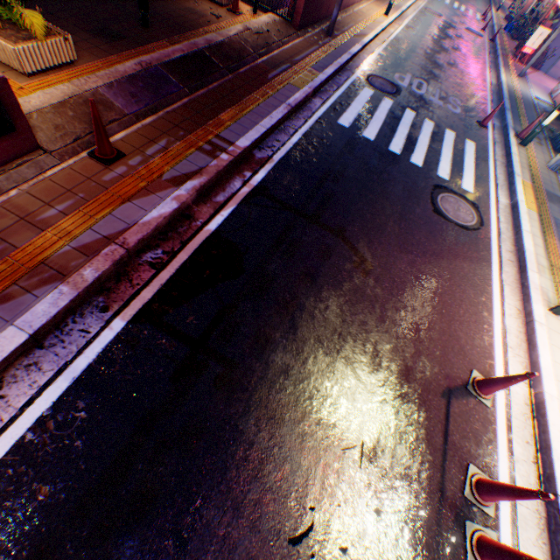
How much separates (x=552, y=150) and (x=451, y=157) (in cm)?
558

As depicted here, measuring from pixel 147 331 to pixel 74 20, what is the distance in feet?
24.3

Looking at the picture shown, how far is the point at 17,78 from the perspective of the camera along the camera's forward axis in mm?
4652

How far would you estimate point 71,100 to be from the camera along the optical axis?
464 cm

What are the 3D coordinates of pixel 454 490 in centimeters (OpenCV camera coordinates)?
(209, 252, 336)

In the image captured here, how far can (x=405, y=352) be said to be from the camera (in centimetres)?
422

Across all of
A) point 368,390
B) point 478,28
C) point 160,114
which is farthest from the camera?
point 478,28

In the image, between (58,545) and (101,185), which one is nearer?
(58,545)

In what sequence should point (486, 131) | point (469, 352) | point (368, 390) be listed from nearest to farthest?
point (368, 390)
point (469, 352)
point (486, 131)

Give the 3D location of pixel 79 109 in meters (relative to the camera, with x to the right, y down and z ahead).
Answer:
(-3.33, -2.82, 4.64)

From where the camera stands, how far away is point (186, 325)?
359 cm

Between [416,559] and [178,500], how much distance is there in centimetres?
252

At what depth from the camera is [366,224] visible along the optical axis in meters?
5.58

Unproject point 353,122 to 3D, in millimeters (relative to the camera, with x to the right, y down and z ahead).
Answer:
(2056, -4367, 7785)

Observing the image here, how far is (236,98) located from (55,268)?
17.7 ft

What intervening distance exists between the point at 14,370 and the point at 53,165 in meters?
2.94

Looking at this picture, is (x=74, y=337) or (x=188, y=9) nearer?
(x=74, y=337)

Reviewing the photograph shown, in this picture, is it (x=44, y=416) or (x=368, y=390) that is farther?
(x=368, y=390)

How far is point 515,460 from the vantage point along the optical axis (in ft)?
12.3

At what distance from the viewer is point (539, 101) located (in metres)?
13.6

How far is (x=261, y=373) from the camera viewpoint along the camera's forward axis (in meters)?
3.51

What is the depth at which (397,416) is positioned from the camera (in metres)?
3.66

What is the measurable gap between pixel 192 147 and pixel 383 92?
7862 mm
